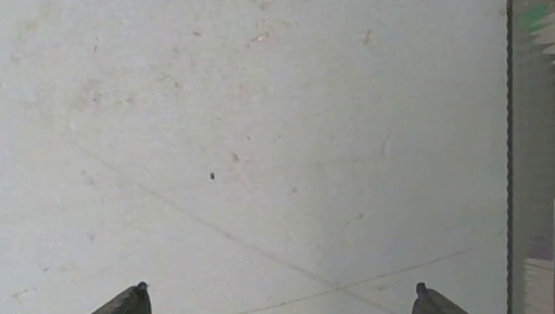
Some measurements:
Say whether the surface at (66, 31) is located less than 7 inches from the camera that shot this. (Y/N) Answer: N
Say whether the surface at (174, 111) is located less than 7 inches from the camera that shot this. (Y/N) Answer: N
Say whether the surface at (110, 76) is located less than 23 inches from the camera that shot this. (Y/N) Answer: Y
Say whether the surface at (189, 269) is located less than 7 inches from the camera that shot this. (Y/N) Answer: N
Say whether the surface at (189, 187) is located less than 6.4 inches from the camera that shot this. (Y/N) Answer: N
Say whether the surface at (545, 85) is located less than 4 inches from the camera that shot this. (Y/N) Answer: N
